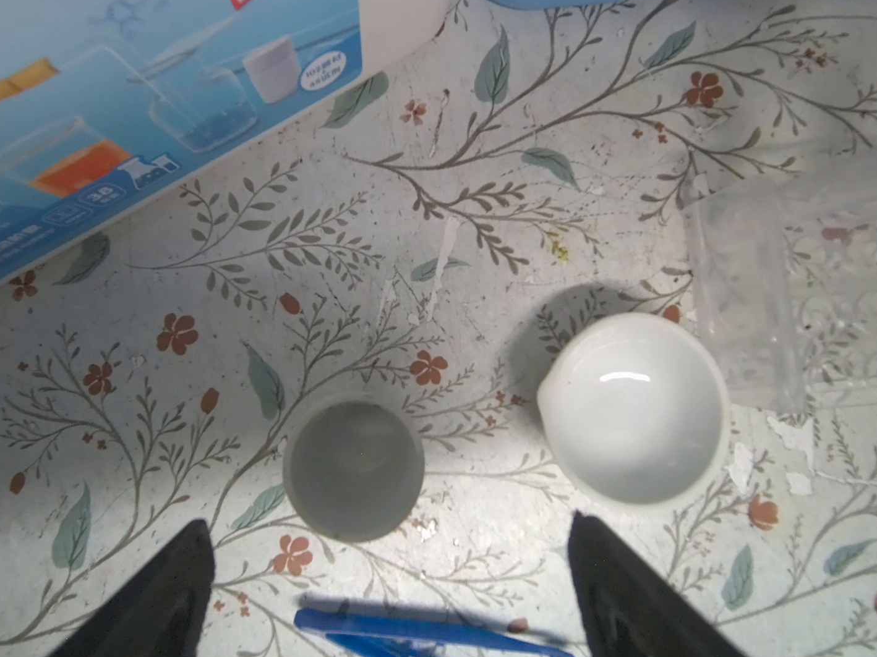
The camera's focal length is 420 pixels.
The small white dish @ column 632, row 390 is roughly 6.5 centimeters across.
